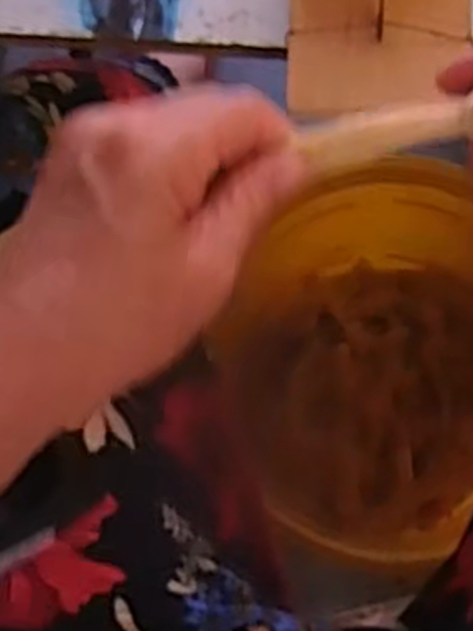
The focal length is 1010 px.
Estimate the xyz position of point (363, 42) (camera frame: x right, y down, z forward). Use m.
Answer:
(0.050, -0.109, 0.393)

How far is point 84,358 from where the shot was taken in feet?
0.982

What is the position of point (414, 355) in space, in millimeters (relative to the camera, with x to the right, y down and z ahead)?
(147, 32, 834)

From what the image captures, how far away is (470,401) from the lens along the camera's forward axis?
84.9 centimetres

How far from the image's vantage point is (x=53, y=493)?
0.353 meters

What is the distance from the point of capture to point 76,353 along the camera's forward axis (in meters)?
0.297

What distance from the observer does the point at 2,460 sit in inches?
11.81

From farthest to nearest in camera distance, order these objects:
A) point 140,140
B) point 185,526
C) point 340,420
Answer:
point 340,420 → point 185,526 → point 140,140

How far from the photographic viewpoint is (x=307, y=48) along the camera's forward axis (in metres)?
0.394

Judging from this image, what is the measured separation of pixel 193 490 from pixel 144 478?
31 mm

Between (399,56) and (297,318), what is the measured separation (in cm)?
42.3

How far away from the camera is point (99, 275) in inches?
11.69

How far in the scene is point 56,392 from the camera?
0.297 m

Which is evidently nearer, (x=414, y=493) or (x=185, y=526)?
(x=185, y=526)

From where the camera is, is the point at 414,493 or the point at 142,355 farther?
the point at 414,493

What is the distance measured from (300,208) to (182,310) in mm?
417

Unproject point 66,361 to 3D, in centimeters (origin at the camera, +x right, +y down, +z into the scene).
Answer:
(-4.8, 1.3, 29.6)

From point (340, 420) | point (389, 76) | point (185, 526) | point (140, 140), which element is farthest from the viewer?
point (340, 420)

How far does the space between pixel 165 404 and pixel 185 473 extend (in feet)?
0.110

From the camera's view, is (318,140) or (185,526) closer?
(318,140)

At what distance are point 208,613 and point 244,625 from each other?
0.082 feet

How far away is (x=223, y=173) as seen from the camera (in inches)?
12.55

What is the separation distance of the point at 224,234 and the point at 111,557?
0.189 metres
